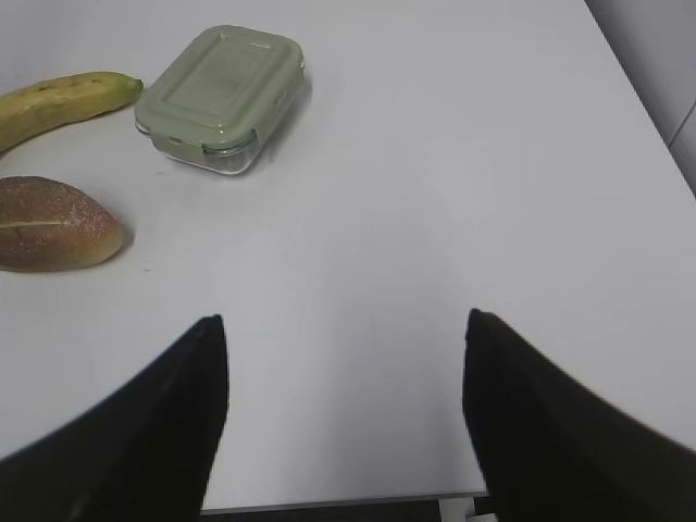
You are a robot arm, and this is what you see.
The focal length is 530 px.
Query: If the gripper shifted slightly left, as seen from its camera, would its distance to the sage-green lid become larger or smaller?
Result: Smaller
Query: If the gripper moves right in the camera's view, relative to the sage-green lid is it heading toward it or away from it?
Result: Away from it
